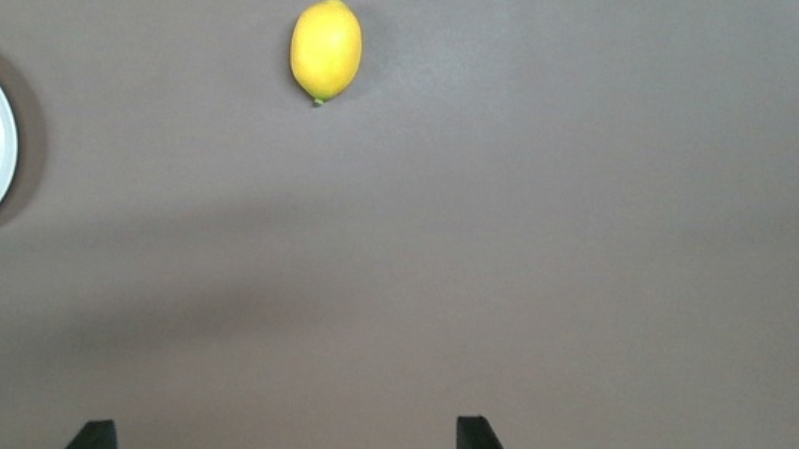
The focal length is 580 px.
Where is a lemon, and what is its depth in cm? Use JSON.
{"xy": [328, 34], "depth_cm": 50.1}
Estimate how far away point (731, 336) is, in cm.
60.8
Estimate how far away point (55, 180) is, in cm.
56.6
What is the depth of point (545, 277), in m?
0.592
